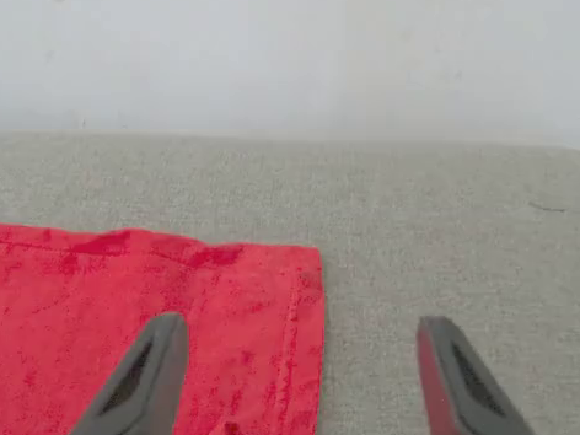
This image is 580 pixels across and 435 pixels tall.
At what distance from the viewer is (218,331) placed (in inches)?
10.65

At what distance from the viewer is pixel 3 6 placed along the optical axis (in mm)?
481

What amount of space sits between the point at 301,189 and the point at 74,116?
27.7 cm

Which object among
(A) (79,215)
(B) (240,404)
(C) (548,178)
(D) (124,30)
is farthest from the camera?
(D) (124,30)

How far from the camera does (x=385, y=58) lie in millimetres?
506

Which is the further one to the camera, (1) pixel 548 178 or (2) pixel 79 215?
(1) pixel 548 178

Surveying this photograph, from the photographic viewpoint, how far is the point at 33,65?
0.513m

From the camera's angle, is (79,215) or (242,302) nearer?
(242,302)

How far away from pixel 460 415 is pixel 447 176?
1.074 feet

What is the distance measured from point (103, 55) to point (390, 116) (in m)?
0.248

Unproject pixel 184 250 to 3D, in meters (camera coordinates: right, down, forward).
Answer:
(-0.053, 0.017, 0.308)

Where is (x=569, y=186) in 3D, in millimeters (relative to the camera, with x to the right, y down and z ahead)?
(185, -21, 398)

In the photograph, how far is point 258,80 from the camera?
52.2 cm

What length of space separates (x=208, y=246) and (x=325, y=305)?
68 mm

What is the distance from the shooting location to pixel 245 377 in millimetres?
251

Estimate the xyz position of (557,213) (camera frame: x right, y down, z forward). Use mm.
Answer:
(165, -3, 370)

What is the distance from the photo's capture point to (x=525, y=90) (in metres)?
0.521

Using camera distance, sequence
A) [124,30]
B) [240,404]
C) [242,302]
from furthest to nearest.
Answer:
1. [124,30]
2. [242,302]
3. [240,404]

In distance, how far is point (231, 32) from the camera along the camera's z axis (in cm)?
49.3

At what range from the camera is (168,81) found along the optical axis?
52.3cm

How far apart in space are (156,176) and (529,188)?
0.775ft

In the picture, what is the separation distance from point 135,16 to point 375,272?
30.3 cm

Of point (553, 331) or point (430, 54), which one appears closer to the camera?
point (553, 331)
